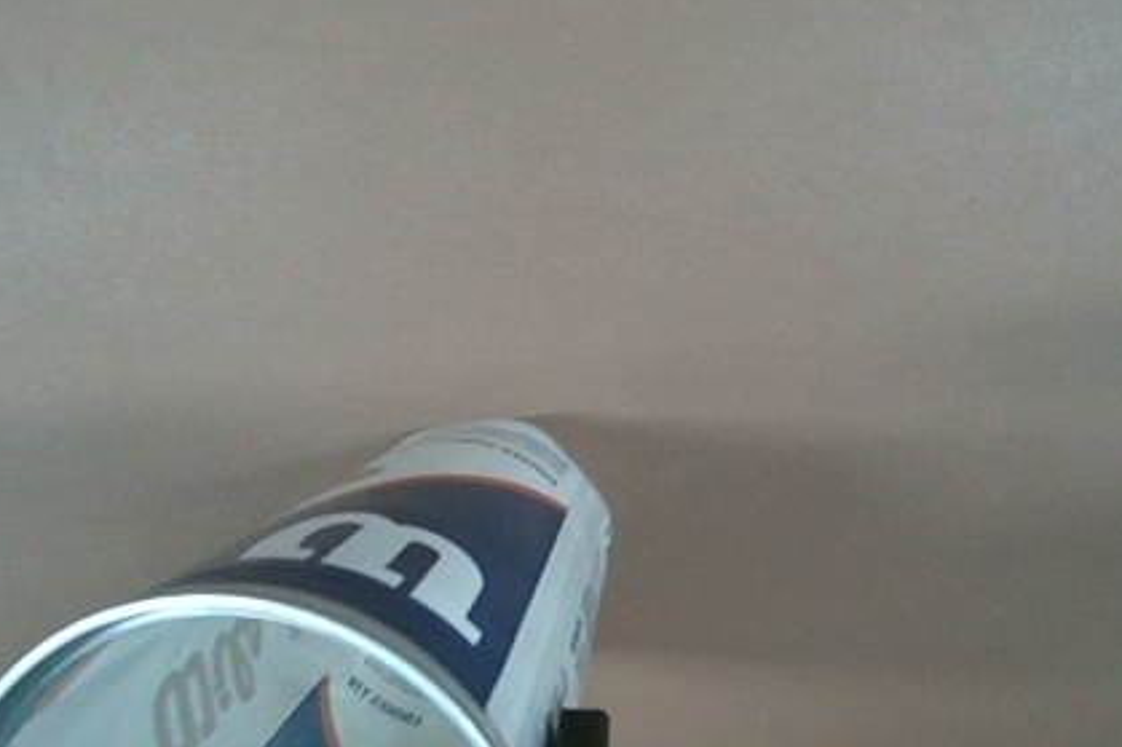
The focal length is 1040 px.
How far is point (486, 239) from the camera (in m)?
0.315
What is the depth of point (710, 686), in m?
0.333
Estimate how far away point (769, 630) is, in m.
0.329
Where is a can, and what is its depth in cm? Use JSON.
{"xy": [306, 694], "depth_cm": 19.9}
